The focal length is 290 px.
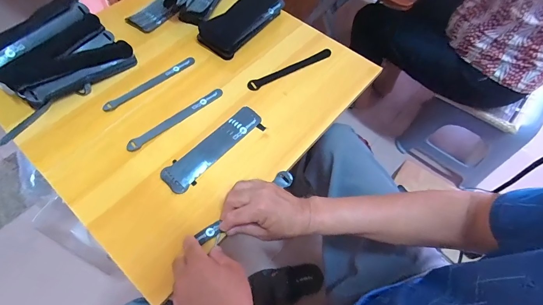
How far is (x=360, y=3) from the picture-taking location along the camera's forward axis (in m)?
0.994

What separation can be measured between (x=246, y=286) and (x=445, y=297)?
0.222 meters

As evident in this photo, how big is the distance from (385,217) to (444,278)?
0.314 ft

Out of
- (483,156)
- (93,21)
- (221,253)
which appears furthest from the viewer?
(483,156)

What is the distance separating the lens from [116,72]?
57.7cm

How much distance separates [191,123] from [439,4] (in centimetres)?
67.3

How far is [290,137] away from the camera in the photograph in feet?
1.731

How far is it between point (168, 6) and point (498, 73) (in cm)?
76.4

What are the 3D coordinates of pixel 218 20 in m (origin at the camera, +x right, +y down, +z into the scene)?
(-0.114, -0.283, 0.612)

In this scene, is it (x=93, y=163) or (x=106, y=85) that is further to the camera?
(x=106, y=85)

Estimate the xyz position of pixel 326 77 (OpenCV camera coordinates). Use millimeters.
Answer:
(116, -157, 601)

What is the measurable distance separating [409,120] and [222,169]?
1061mm

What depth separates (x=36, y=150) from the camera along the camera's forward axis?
48.3cm

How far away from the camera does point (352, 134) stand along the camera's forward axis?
22.39 inches

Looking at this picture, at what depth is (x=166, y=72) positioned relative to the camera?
589mm

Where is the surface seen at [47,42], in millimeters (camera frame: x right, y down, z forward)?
(-410, -202, 523)

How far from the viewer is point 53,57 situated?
0.526 meters

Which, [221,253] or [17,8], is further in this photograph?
[17,8]

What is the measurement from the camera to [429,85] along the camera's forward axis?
79.8cm

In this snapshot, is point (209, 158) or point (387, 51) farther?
point (387, 51)

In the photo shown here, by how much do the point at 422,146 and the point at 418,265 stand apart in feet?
2.150

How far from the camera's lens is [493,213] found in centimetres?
33.2

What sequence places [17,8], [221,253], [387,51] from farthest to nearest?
[17,8], [387,51], [221,253]
